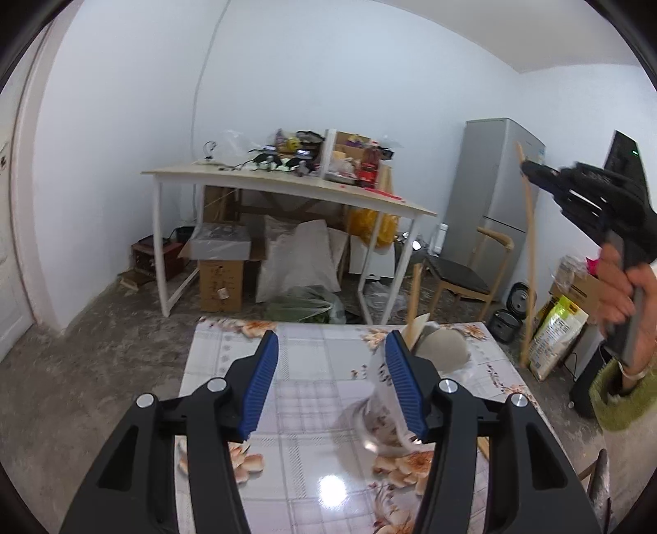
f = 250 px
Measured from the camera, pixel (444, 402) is 7.1 centimeters away.
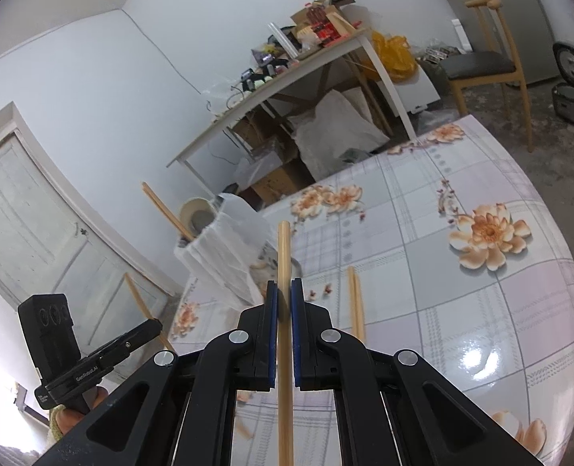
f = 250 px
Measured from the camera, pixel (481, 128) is 33.5 centimeters away.
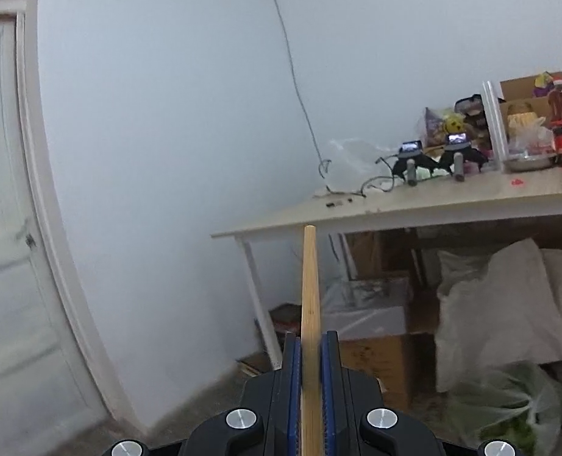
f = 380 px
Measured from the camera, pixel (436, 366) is 111.3 centimeters away.
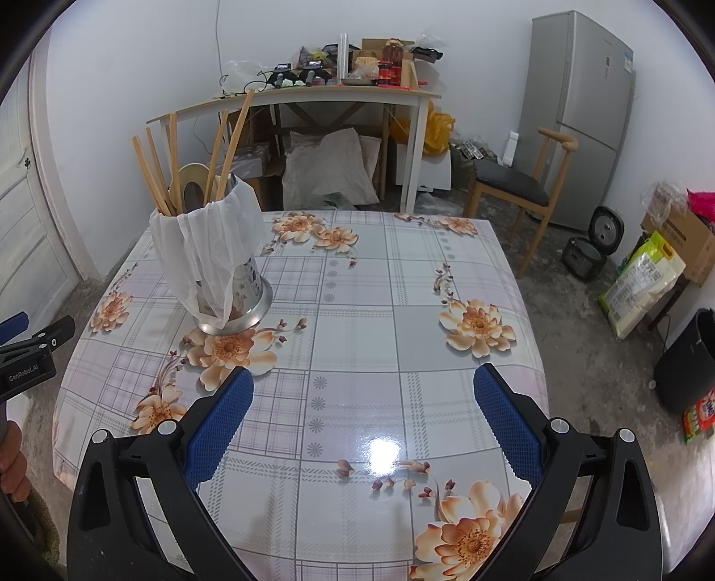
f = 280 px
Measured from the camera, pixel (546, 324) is 96.6 centimeters away.
